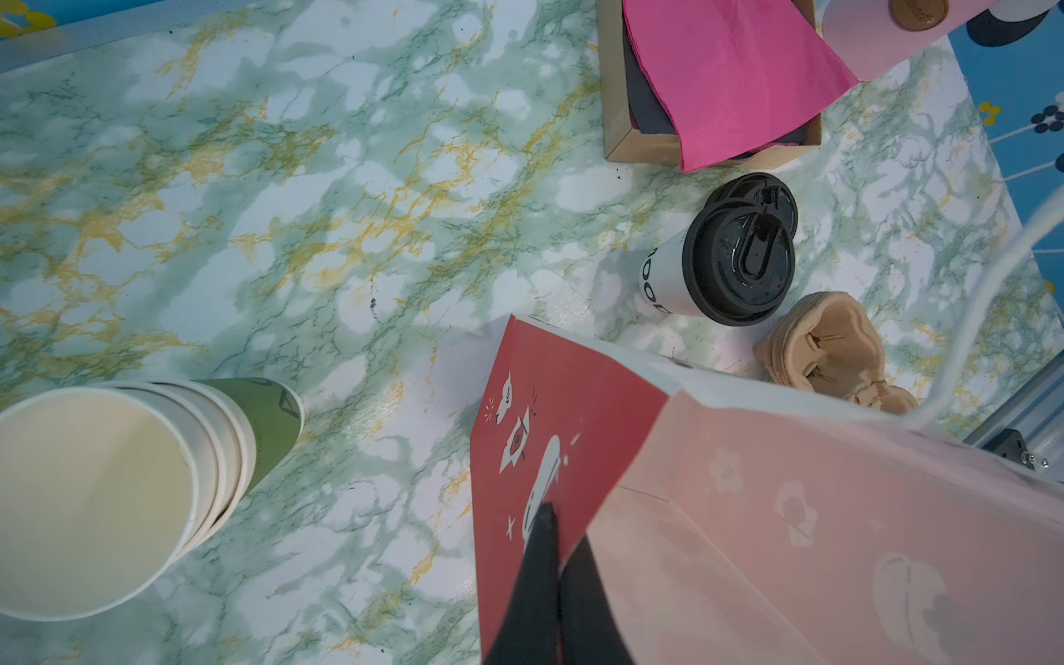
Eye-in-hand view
Scanning upward from the bottom edge of the image, which of the brown cup carrier or the black lid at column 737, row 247 do you hit last? The black lid.
Suppose both were swapped for identical balls at the same spots. Which ball would appear tinier, the black lid or the brown cup carrier? The brown cup carrier.
